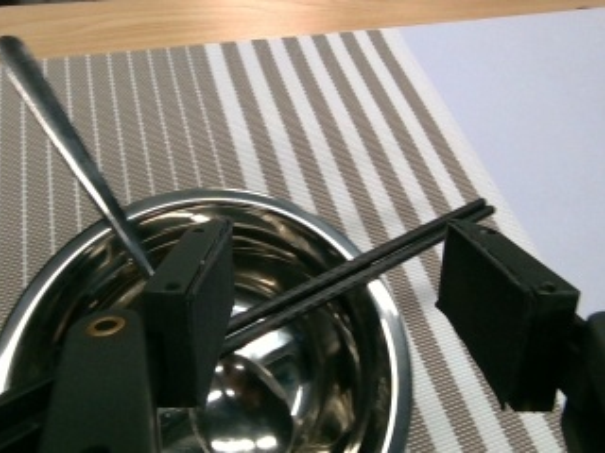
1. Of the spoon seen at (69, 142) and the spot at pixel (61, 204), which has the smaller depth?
I'd say the spoon seen at (69, 142).
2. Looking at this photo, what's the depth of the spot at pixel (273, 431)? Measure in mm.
Somewhere near 156 millimetres.
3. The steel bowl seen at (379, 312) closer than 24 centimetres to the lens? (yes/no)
Yes.
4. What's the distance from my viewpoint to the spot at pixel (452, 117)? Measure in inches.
Its depth is about 11.1 inches.
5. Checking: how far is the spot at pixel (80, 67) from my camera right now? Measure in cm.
It's about 26.3 centimetres away.
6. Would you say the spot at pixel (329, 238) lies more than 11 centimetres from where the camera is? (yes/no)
Yes.
